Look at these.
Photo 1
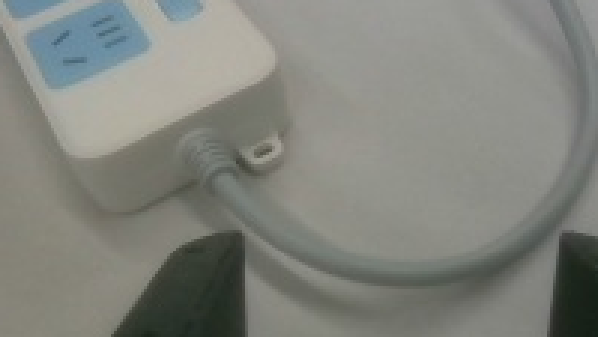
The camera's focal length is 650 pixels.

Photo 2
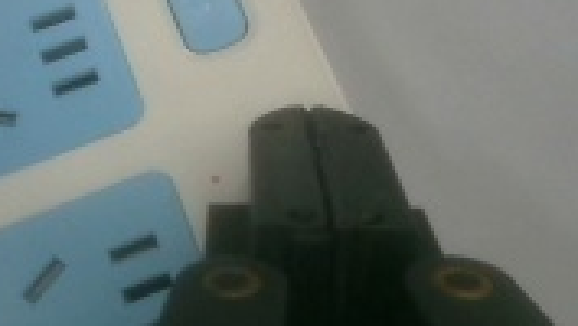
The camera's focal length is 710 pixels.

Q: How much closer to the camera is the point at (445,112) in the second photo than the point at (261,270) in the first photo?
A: 1.8 inches
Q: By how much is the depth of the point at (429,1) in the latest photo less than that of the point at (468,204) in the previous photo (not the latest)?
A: 1.8 inches
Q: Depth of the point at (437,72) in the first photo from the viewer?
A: 9.3 inches
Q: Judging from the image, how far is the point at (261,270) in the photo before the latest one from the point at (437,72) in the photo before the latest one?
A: 3.9 inches
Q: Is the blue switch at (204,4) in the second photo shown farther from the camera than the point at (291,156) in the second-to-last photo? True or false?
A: false
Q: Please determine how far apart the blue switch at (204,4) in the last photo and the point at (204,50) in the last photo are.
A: 0.3 inches
